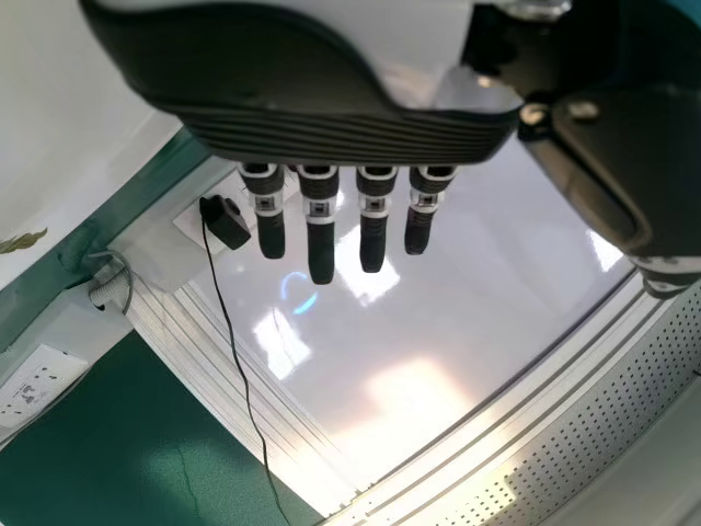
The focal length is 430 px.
### From this vantage point, how far off is the spot at (141,334)? No need to be exact.
53 cm, roughly.

### what depth is the spot at (121,213) at
No need to be exact.
It's roughly 47 cm from the lens.

### Is the spot at (159,311) more in the foreground than the spot at (66,135)? Answer yes or no.
No

### How far away from the viewer does the spot at (460,302) sit? No need to be exact.
Estimated at 59 cm.

### How far does the camera sit from the spot at (286,502)? No need to be exact.
Somewhere near 59 cm.

### So how far away from us is the spot at (490,328) in this picture? No need to be exact.
The spot at (490,328) sits about 61 cm away.

### What's the distance between the spot at (66,135) and the spot at (286,502)? No need to be exact.
The distance is about 60 cm.

